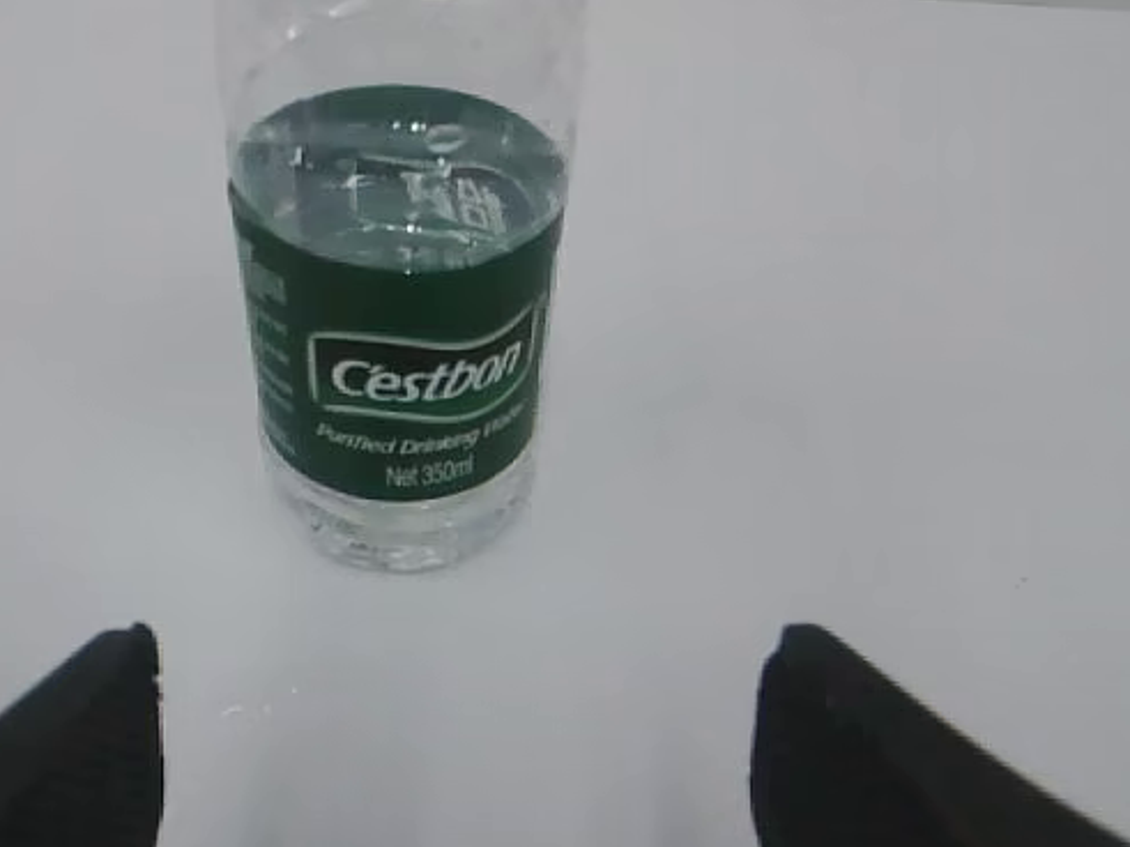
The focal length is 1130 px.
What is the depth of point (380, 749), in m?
0.20
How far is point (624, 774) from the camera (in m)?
0.20
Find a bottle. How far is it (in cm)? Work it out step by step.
Position in the image: (383, 252)
Edge pixels: (240, 245), (558, 245)
Size in pixels = 558 − 240 = 318 px
Real size ≈ 5.4 cm
Depth = focal length × real size / size in pixels = 1130 × 5.4 / 318 = 19.2 cm
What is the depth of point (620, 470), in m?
0.26
